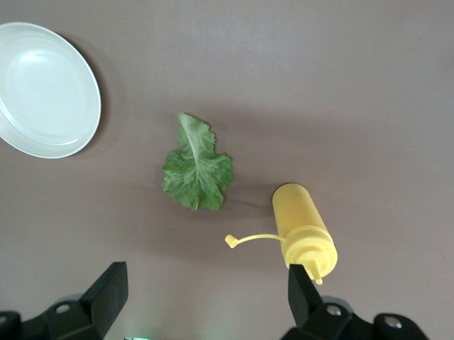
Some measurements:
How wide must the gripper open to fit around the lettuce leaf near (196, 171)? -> About 113 mm, judging by the image.
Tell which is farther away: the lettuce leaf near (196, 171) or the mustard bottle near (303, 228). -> The lettuce leaf is further.
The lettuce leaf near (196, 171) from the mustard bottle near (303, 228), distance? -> Just about 200 mm.
